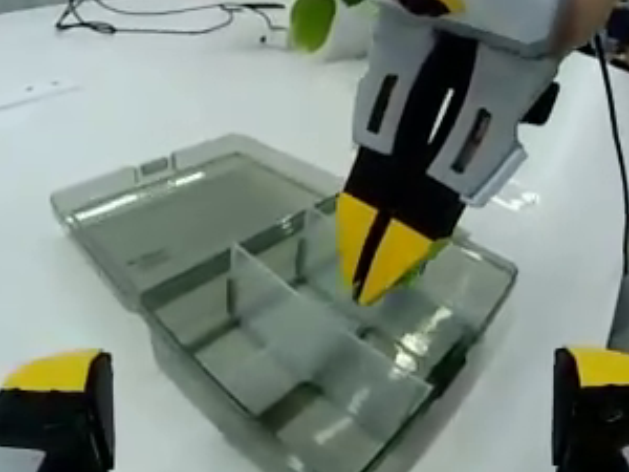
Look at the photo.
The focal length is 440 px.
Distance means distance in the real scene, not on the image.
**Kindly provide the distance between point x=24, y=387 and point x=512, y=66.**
18.0 cm.

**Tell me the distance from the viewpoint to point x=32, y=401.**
7.6 cm.

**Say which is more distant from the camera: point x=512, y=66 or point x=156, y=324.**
Point x=156, y=324.

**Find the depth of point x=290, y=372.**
21.4 cm.

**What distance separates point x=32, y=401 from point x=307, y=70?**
59.9 cm.

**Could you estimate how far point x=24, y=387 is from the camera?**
8.0 cm.

